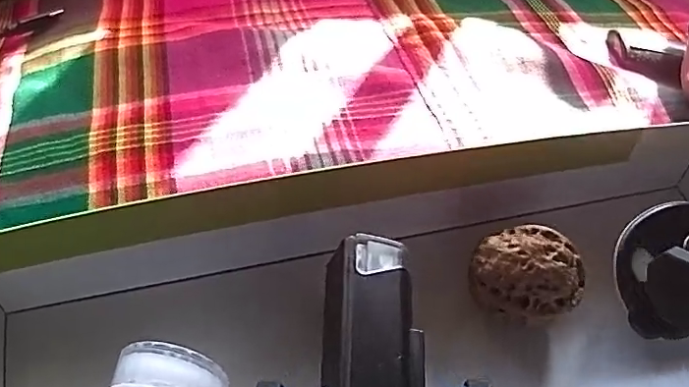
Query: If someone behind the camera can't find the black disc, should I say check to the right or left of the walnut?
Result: Right.
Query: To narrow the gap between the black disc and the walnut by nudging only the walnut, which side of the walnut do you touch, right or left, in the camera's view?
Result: Left.
